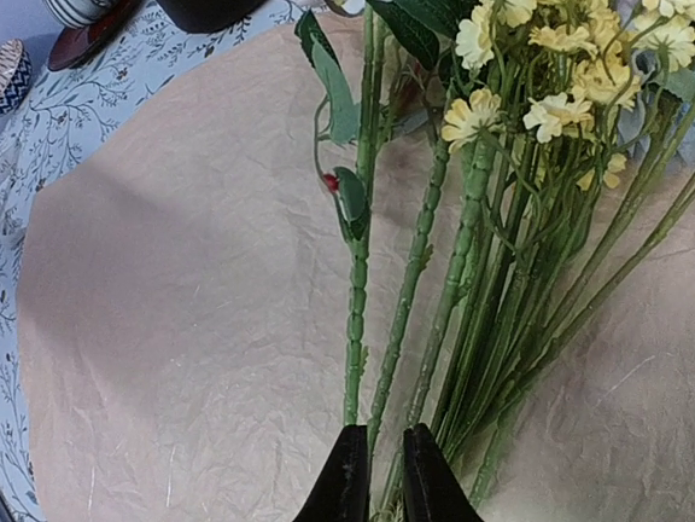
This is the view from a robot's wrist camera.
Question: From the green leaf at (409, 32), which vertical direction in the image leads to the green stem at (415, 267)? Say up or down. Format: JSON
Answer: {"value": "down"}

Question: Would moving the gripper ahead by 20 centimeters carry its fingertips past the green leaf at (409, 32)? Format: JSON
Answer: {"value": true}

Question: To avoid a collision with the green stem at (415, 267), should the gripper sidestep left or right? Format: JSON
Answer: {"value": "left"}

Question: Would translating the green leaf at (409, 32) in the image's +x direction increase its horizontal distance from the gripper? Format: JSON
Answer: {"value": true}

